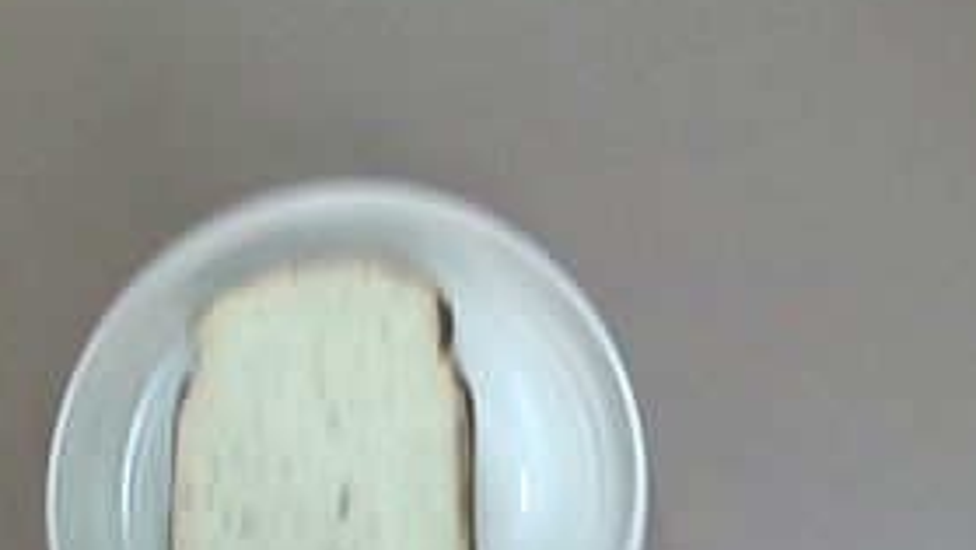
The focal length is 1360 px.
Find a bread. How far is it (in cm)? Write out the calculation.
Pixel: (320, 446)
Edge pixels: (172, 466), (469, 459)
Span in the image = √((469 - 172)² + (466 - 459)²) = 297 px
Actual span ≈ 10.0 cm
Depth = focal length · actual span / span in the image = 1360 · 10.0 / 297 = 45.8 cm
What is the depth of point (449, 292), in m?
0.451
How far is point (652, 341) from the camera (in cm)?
45.3
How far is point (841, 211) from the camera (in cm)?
44.9
